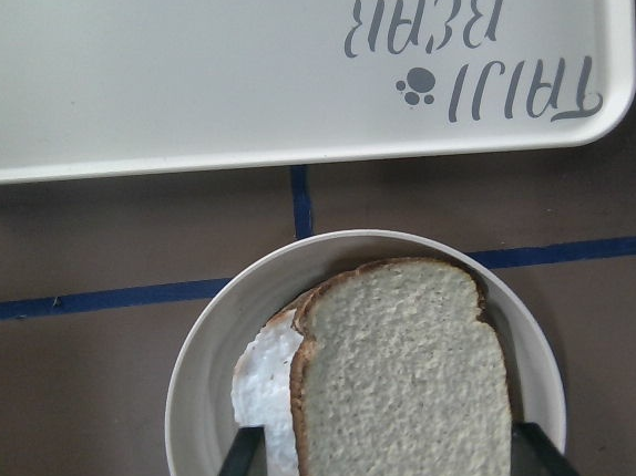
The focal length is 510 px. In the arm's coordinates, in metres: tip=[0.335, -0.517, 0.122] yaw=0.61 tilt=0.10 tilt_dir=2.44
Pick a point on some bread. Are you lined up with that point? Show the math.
Bread: pixel (401, 395)
Going straight down, the gripper lands at: (379, 391)
Offset right in the image ≈ 0.010 m
Offset up in the image ≈ -0.003 m
Image right, in the arm's axes = (cos(yaw), sin(yaw)) = (cos(0.61), sin(0.61)) = (0.820, 0.573)
Image up, in the arm's axes = (-sin(yaw), cos(yaw)) = (-0.573, 0.820)
Move = offset right × image right + offset up × image up = 0.010 × (0.820, 0.573) + (-0.003) × (-0.573, 0.820) = (0.010, 0.003) m
Target = tip + move = (0.335, -0.517) + (0.010, 0.003) = (0.345, -0.514) m
Length of the move = √(0.010² + 0.003²) = 0.010 m
Lined up (within 0.02 m)? 0.010 < 0.02, so yes
